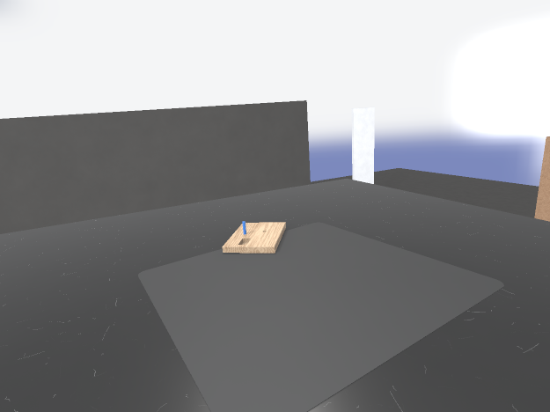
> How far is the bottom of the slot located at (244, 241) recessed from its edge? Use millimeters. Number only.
6
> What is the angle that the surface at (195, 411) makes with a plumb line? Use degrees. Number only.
90
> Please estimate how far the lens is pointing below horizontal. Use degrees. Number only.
14
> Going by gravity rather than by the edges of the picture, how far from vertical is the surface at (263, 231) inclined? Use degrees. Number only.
90
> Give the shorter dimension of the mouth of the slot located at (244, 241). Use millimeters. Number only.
12
